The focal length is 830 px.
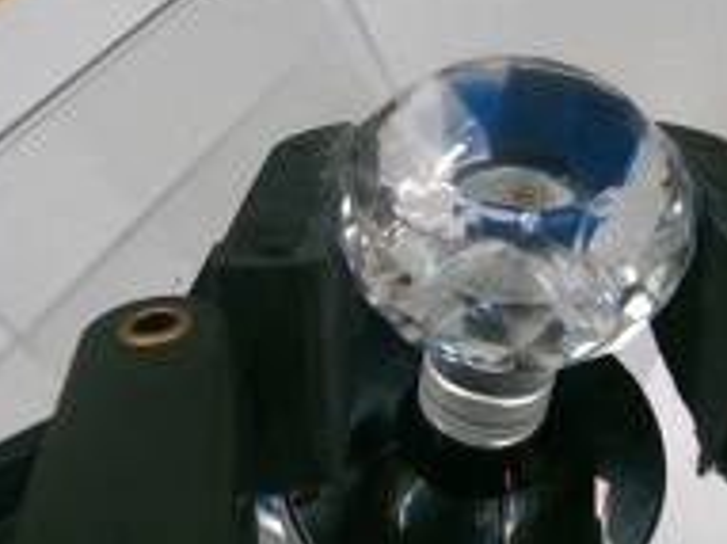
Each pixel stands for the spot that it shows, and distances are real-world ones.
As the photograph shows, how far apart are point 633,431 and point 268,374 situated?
55 mm

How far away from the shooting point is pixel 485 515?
104 mm

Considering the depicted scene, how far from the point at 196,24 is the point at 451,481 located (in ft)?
0.523

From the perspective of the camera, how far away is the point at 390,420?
11.0 centimetres

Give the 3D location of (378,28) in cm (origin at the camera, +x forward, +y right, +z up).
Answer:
(35.3, 0.7, 10.5)

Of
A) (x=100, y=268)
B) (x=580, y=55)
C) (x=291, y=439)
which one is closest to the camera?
(x=291, y=439)

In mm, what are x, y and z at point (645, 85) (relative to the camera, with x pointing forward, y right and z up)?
(309, 110, 73)

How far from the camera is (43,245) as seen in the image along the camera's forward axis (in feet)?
0.666

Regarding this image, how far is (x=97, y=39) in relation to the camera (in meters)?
0.371

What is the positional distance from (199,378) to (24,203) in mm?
143

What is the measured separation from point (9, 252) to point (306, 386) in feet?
0.450

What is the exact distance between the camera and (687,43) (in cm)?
32.1

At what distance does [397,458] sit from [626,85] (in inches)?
9.65

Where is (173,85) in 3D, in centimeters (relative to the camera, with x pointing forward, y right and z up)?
(22.2, -4.9, 4.9)

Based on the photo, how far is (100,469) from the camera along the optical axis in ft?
0.206

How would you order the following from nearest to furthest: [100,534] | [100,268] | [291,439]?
1. [100,534]
2. [291,439]
3. [100,268]

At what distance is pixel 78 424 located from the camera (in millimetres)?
68

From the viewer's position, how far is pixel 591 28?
1.101ft

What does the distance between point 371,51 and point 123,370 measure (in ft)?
0.715

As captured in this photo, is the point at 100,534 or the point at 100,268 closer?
the point at 100,534

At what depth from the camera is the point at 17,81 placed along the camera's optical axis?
0.357 metres

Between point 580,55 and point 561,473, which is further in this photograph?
point 580,55

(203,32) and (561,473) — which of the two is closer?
(561,473)
